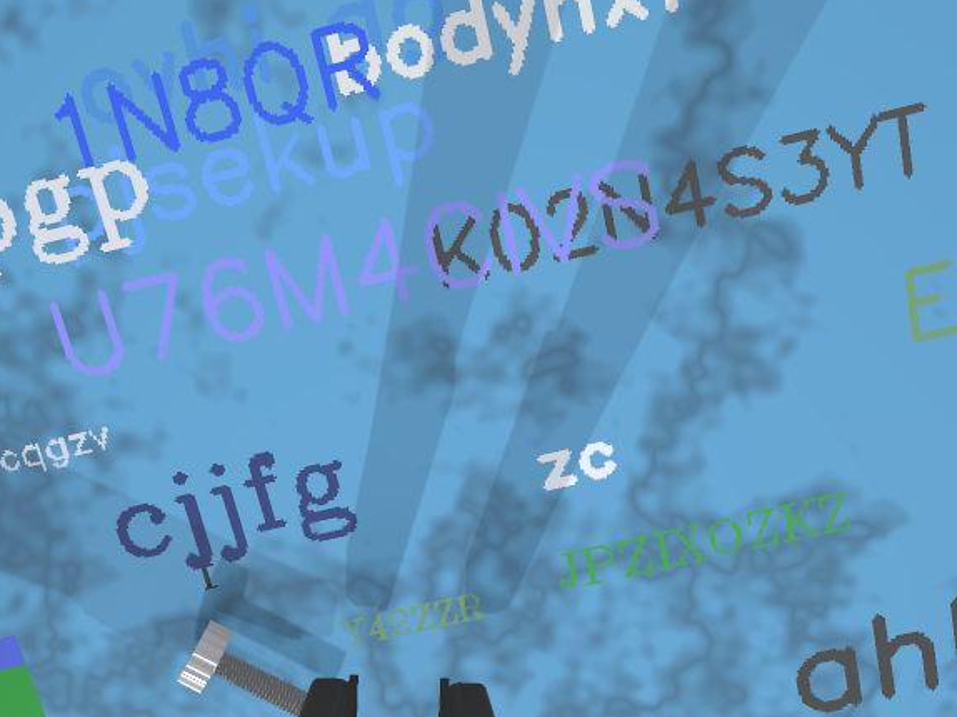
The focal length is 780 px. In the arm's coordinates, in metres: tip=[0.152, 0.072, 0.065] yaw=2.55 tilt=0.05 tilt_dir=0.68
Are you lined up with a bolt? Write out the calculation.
Bolt: pixel (239, 672)
Where the gripper would land: (401, 663)
Offset right in the picture ≈ -0.029 m
Offset up in the picture ≈ 0.001 m
Picture right, in the arm's axes = (cos(yaw), sin(yaw)) = (cos(2.55), sin(2.55)) = (-0.830, 0.558)
Picture up, in the arm's axes = (-sin(yaw), cos(yaw)) = (-0.558, -0.830)
Move = offset right × picture right + offset up × picture up = -0.029 × (-0.830, 0.558) + 0.001 × (-0.558, -0.830) = (0.024, -0.017) m
Target = tip + move = (0.152, 0.072) + (0.024, -0.017) = (0.176, 0.055) m
Length of the move = √(0.024² + (-0.017)²) = 0.029 m
Lined up (within 0.02 m)? 0.029 ≥ 0.02, so no
